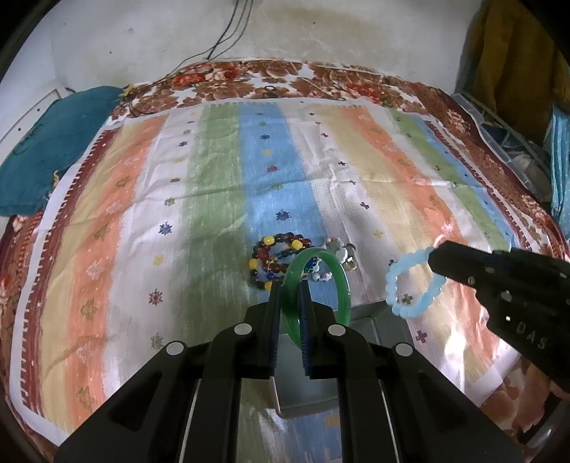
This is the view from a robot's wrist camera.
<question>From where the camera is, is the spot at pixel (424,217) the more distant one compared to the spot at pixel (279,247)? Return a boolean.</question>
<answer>True</answer>
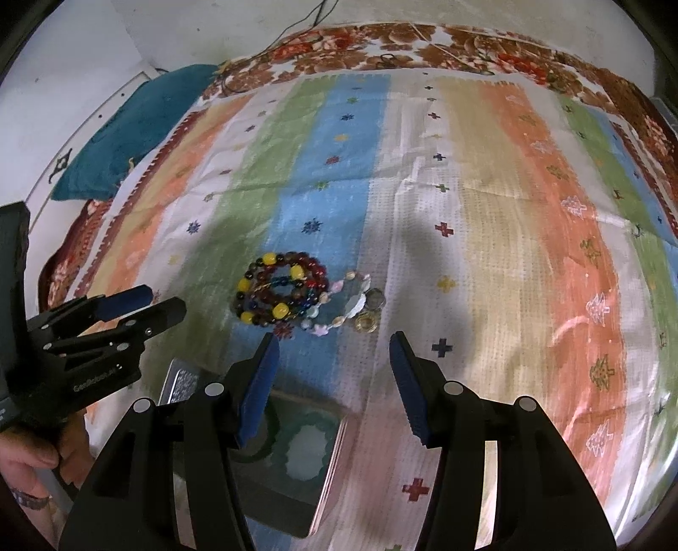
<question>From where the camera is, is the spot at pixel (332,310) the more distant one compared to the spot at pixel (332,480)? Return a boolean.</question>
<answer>True</answer>
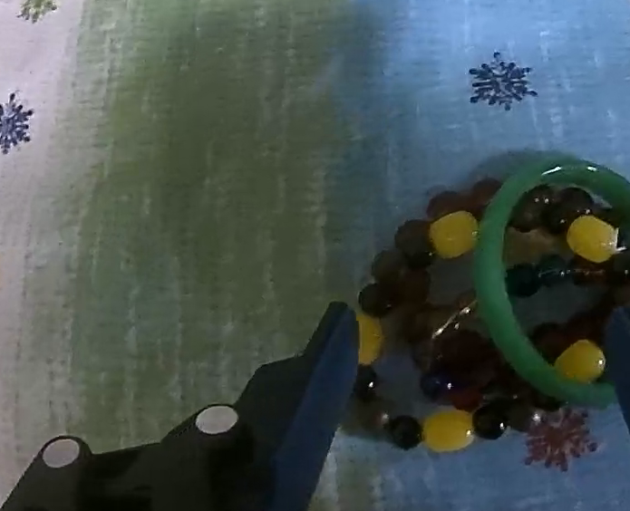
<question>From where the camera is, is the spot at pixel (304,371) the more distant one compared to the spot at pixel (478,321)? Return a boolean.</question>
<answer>False</answer>
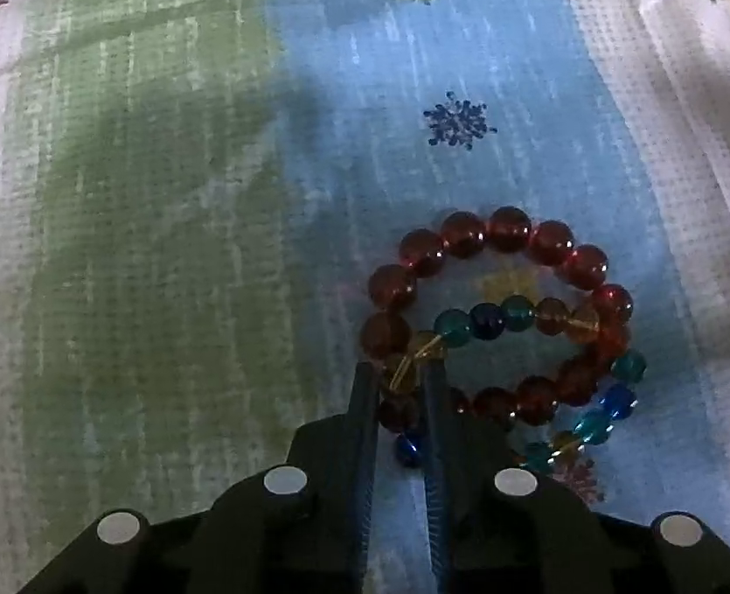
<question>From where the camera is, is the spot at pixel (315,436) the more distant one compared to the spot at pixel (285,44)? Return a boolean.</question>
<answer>False</answer>
